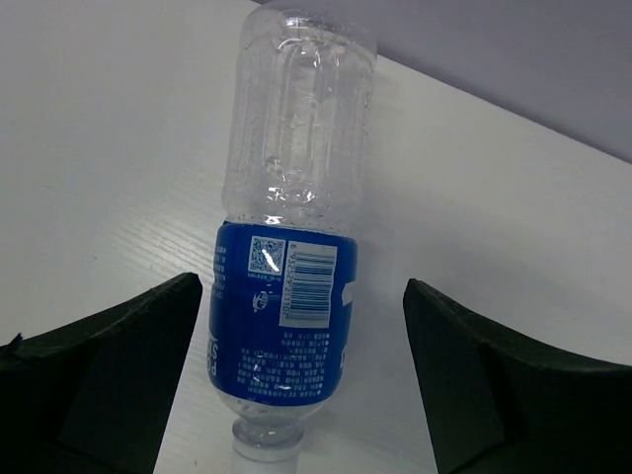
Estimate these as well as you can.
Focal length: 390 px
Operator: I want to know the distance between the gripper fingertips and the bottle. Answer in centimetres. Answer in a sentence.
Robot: The straight-line distance between the gripper tips and the bottle is 1.5 cm.
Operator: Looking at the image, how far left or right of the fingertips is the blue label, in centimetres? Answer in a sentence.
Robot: Lining my fingers up with the blue label takes a sideways move of 0.7 cm left.
